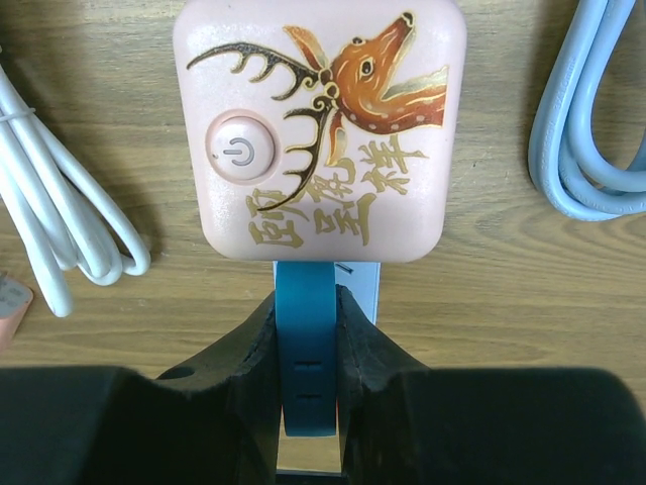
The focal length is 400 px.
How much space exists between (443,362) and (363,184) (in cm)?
16.6

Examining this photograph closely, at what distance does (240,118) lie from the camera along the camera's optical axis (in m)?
0.079

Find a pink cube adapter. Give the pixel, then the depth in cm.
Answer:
(319, 131), 8.0 cm

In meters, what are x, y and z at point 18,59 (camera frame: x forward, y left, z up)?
(0.157, 0.122, 0.074)

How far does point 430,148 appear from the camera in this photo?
0.264ft

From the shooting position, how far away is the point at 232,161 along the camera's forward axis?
8.3 cm

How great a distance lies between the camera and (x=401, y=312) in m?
0.205

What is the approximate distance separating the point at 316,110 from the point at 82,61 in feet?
0.432

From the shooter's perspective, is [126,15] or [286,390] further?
[126,15]

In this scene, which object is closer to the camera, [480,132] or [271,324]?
[271,324]

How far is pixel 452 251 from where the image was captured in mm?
187

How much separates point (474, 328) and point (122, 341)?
7.62 inches

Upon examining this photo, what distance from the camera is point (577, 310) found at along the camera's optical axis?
0.654ft

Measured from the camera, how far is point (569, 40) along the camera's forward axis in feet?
0.436

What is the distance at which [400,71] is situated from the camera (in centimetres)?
7.4

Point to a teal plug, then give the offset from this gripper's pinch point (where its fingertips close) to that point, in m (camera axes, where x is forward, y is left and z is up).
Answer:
(308, 364), offset (-0.032, 0.000, -0.016)

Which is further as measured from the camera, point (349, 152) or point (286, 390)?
point (286, 390)

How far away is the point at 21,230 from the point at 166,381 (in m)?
0.128

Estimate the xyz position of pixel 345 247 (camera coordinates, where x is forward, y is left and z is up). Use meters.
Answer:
(0.091, -0.005, 0.000)
